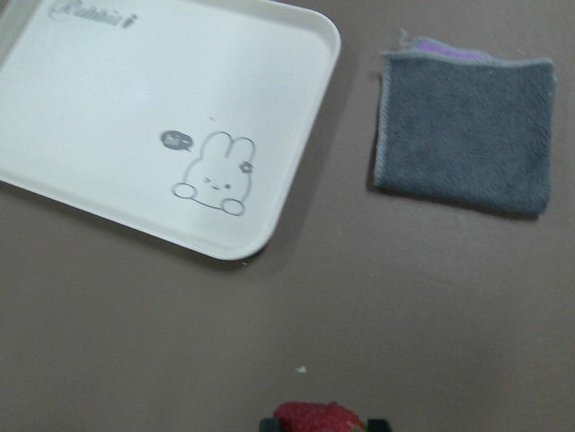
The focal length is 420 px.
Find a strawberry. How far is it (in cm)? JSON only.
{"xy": [298, 416], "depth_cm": 14.9}
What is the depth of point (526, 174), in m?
0.29
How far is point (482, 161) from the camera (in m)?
0.30
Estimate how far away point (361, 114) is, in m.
0.33
